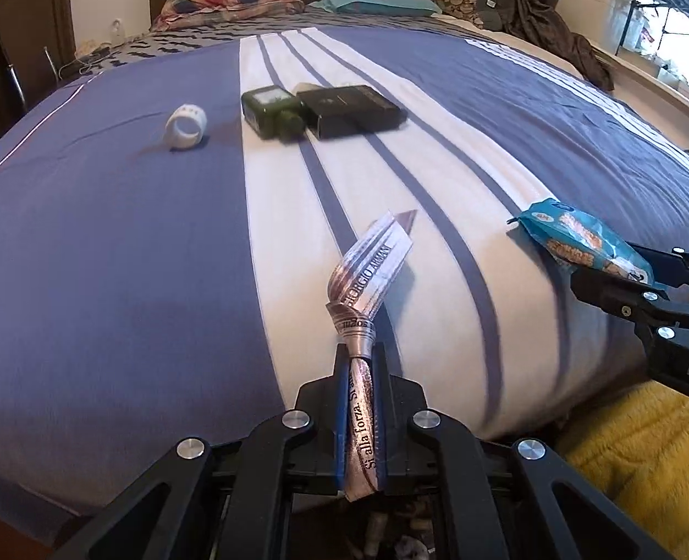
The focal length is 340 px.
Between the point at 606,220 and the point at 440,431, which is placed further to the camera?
the point at 606,220

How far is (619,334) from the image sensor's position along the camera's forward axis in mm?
175

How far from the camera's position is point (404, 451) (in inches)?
2.75

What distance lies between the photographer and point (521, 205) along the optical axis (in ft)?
0.620

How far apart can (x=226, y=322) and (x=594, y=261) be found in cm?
17.6

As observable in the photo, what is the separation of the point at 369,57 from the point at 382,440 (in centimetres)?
53.9

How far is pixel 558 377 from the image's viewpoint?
0.553ft

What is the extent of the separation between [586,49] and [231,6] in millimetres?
1436

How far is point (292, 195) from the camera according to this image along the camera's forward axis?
0.638 feet

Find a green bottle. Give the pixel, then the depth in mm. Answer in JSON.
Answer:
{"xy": [274, 114], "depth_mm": 238}

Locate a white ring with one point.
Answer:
(187, 127)

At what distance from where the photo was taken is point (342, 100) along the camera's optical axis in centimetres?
25.5

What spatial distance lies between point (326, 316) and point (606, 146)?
0.396 metres

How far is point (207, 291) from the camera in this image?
14.9 centimetres

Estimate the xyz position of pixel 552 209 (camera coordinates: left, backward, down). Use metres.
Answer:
(-0.111, -0.155, -0.037)

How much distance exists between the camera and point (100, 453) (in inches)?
4.59

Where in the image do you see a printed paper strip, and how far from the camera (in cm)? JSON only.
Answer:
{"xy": [370, 272], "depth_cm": 12.7}

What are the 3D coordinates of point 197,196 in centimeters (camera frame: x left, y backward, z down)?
(9.4, -19.6, -5.2)

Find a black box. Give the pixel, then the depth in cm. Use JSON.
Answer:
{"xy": [356, 111], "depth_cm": 24.0}

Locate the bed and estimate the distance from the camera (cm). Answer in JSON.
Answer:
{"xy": [87, 255], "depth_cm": 16.3}

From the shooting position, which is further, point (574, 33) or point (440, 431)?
point (574, 33)

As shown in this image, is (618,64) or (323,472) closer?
(323,472)
